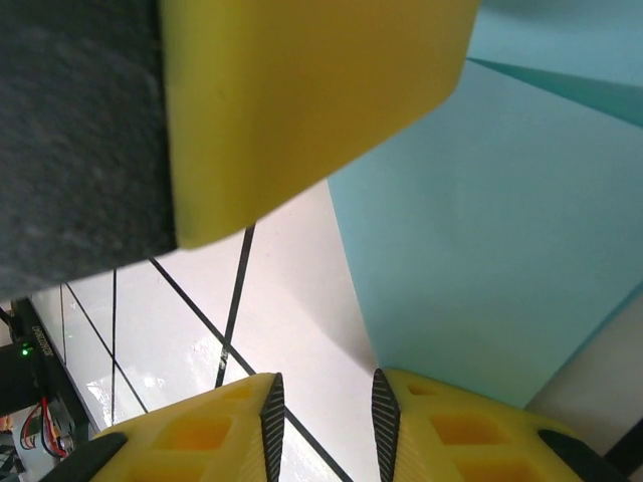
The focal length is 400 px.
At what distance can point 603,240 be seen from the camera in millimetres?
61

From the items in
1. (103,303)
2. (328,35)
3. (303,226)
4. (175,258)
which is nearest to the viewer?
(328,35)

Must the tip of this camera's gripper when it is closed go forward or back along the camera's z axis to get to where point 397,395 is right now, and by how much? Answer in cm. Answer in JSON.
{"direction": "back", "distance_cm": 1.7}

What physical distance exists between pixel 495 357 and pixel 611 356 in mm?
19

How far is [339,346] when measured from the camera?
0.106 m

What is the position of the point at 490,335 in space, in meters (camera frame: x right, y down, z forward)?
(0.033, 0.018, 0.076)

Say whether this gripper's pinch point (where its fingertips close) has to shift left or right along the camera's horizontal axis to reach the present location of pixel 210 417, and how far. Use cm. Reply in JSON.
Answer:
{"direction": "left", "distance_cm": 2.2}

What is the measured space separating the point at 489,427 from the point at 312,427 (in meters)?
0.066

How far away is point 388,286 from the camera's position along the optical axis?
9.1cm

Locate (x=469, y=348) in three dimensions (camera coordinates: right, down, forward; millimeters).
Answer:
(30, 21, 80)

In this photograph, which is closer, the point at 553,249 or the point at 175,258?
the point at 553,249

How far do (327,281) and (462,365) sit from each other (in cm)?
3.9

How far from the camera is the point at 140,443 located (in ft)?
0.199

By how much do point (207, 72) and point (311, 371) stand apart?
4.00 inches

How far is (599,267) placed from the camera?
0.062 meters

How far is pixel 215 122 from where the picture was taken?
0.027 m

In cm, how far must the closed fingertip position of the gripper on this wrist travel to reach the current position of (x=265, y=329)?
4.0

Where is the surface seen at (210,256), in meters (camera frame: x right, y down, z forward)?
(-0.040, 0.004, 0.142)

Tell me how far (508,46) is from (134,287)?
0.192m

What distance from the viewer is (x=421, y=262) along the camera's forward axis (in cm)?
8.4

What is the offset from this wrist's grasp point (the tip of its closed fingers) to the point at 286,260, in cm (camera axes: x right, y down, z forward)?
(-1.2, -3.0, 2.1)

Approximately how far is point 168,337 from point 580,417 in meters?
0.162

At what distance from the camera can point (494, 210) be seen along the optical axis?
7.1 cm

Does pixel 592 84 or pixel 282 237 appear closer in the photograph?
pixel 592 84

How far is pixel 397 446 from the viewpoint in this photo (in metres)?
0.073

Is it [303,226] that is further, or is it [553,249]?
[303,226]

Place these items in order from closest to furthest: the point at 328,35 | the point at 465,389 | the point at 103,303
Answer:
the point at 328,35 < the point at 465,389 < the point at 103,303
